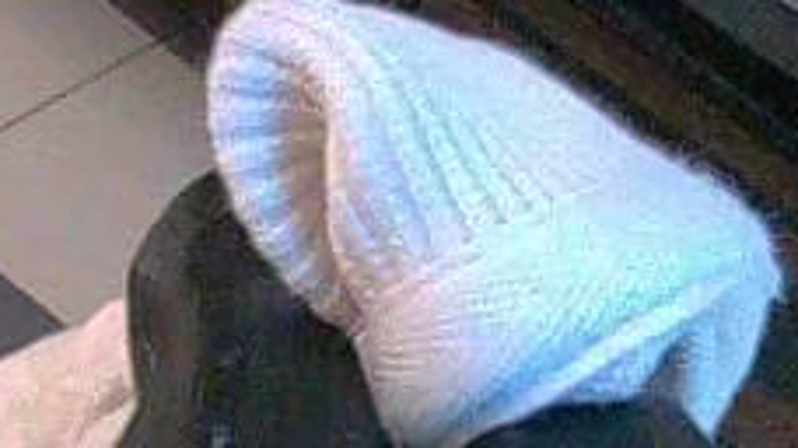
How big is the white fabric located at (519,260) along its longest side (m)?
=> Estimated 0.034 metres.
